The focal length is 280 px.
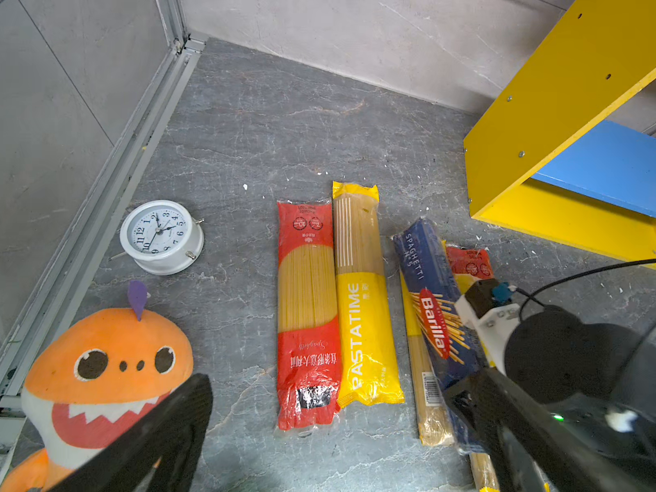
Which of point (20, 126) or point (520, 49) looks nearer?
point (20, 126)

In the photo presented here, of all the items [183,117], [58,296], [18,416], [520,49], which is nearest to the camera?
[18,416]

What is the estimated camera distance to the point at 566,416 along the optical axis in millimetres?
156

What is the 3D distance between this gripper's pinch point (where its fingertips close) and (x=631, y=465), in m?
0.210

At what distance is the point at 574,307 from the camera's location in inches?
19.52

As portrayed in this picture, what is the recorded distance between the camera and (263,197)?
1.519 ft

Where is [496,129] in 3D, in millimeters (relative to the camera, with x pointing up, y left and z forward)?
(209, -324, 497)

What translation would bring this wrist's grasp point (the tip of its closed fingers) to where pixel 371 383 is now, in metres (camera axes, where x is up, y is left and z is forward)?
(-0.121, -0.052, 0.268)

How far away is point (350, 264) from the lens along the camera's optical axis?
1.355 ft

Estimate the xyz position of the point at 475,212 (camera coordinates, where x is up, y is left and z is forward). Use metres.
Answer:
(0.061, -0.290, 0.517)

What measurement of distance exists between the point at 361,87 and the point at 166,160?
0.426 meters

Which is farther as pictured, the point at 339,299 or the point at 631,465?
the point at 339,299

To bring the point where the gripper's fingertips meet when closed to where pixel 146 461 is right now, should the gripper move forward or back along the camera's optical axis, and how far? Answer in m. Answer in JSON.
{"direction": "back", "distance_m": 0.025}

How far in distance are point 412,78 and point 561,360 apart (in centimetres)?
64.2

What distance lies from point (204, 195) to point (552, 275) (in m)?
0.649

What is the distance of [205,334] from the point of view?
1.224 ft

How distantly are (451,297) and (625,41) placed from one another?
34.4 cm

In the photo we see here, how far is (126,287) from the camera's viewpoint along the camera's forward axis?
37.8 centimetres

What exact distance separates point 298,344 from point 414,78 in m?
0.611

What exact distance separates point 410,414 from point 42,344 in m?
0.462

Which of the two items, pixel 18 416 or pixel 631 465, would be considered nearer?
pixel 631 465

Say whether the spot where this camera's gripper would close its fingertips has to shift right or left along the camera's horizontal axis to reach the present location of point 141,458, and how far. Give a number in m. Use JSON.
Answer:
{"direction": "left", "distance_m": 0.049}

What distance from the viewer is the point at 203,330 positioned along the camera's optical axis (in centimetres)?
37.5

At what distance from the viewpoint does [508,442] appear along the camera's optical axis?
0.081 meters

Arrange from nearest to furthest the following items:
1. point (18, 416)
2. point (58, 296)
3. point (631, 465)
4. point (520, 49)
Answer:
point (631, 465) < point (18, 416) < point (58, 296) < point (520, 49)

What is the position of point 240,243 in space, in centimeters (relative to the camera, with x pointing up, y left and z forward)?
(0.5, 13.0, 42.7)

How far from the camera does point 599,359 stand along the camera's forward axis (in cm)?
15.0
